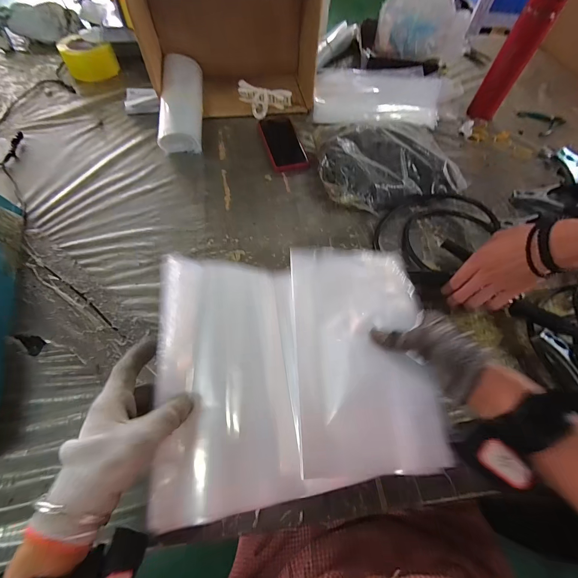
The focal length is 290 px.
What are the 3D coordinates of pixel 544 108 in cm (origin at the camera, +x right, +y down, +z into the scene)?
(69.5, -49.0, 80.0)

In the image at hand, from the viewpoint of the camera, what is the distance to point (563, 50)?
965 mm

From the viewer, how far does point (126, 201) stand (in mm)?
539

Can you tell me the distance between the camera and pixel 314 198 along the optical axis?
1.867 feet

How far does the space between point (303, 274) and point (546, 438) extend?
28.4cm

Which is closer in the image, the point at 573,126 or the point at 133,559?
the point at 133,559

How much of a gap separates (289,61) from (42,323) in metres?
0.76

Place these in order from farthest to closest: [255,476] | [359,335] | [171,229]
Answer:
1. [171,229]
2. [359,335]
3. [255,476]

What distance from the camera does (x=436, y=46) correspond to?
73.6 centimetres

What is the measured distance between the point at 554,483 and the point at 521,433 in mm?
45

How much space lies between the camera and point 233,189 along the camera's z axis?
57.1 centimetres

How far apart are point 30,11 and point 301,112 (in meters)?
0.78

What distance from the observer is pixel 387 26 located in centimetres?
76.2

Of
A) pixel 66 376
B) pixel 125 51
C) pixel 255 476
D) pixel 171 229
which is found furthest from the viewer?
pixel 125 51

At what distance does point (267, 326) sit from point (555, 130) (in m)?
0.92

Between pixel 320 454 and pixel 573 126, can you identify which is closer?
pixel 320 454

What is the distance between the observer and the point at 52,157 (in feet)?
1.93

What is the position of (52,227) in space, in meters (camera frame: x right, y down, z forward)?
(-0.406, -0.106, 0.504)

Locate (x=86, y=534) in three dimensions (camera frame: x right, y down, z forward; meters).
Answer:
(-0.152, 0.185, 0.221)

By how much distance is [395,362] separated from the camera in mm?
327

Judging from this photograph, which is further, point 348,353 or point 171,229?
point 171,229

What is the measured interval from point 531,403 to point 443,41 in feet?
2.87

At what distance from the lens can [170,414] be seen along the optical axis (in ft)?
0.91
